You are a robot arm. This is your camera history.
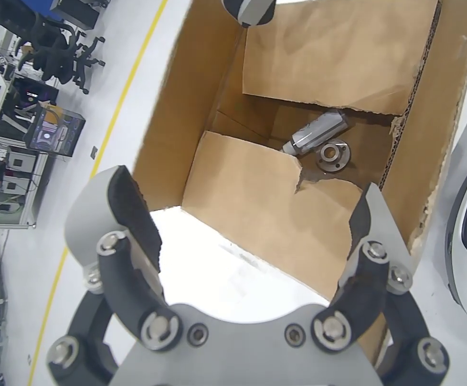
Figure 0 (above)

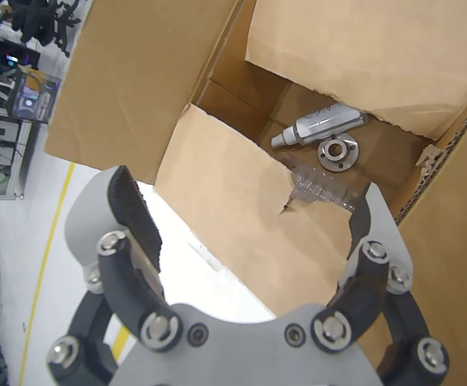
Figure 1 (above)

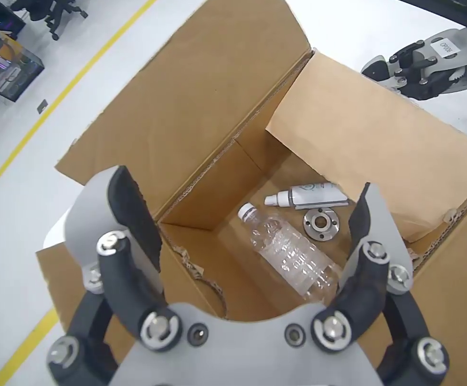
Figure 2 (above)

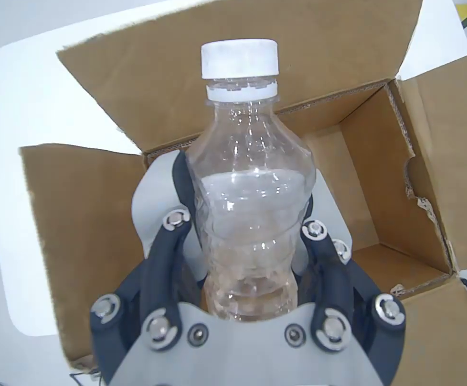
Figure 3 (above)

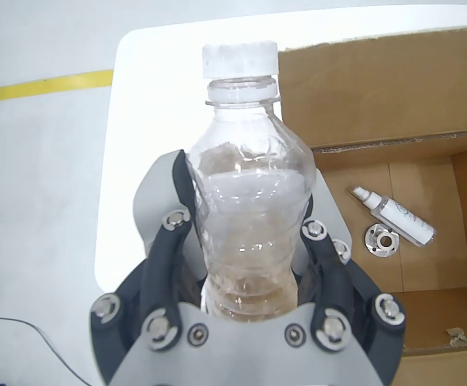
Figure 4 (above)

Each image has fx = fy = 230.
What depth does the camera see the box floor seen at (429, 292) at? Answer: 35 centimeters
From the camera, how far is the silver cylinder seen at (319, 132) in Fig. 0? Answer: 35 centimeters
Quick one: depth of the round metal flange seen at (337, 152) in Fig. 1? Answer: 32 centimeters
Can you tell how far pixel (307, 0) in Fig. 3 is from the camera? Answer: 15 centimeters
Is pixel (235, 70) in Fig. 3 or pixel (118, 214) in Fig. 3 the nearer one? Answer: pixel (235, 70) in Fig. 3
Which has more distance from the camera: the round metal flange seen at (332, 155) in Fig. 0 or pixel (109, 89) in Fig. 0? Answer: pixel (109, 89) in Fig. 0
